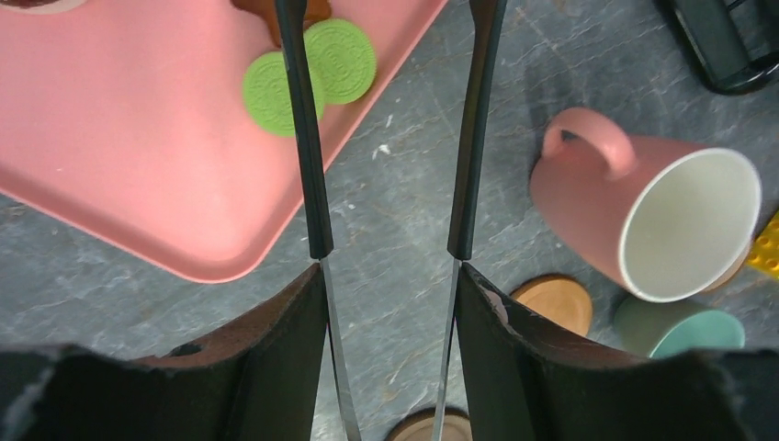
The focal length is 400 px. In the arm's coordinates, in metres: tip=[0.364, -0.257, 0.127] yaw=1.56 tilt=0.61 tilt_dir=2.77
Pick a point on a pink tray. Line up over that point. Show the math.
Pink tray: pixel (139, 156)
Where the gripper would land: (349, 197)
Gap right in the picture ≈ -0.115 m
Gap up in the picture ≈ 0.031 m
Picture right, in the arm's axes = (cos(yaw), sin(yaw)) = (cos(1.56), sin(1.56)) = (0.011, 1.000)
Picture up, in the arm's axes = (-sin(yaw), cos(yaw)) = (-1.000, 0.011)
Move = gap right * picture right + gap up * picture up = -0.115 * (0.011, 1.000) + 0.031 * (-1.000, 0.011) = (-0.032, -0.115) m
Target = tip + move = (0.364, -0.257) + (-0.032, -0.115) = (0.332, -0.372) m
Length of the move = sqrt((-0.032)^2 + (-0.115)^2) = 0.119 m
Lined up before the move (within 0.02 m)? 0.119 >= 0.02, so no
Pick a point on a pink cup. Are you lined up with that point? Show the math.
Pink cup: pixel (669, 213)
Where the gripper would land: (349, 197)
Gap right in the picture ≈ 0.181 m
Gap up in the picture ≈ -0.005 m
Picture right, in the arm's axes = (cos(yaw), sin(yaw)) = (cos(1.56), sin(1.56)) = (0.011, 1.000)
Picture up, in the arm's axes = (-sin(yaw), cos(yaw)) = (-1.000, 0.011)
Move = gap right * picture right + gap up * picture up = 0.181 * (0.011, 1.000) + (-0.005) * (-1.000, 0.011) = (0.007, 0.181) m
Target = tip + move = (0.364, -0.257) + (0.007, 0.181) = (0.371, -0.076) m
Length of the move = sqrt(0.007^2 + 0.181^2) = 0.181 m
Lined up (within 0.02 m)? 0.181 >= 0.02, so no
